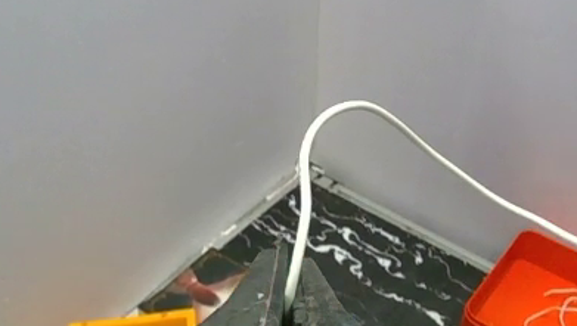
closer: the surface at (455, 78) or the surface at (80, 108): The surface at (80, 108).
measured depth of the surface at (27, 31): 576 mm.
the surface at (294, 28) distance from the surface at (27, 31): 398 mm.
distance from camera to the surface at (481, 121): 814 mm.
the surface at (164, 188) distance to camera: 802 mm.
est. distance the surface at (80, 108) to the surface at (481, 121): 485 mm.
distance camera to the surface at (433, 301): 824 mm.
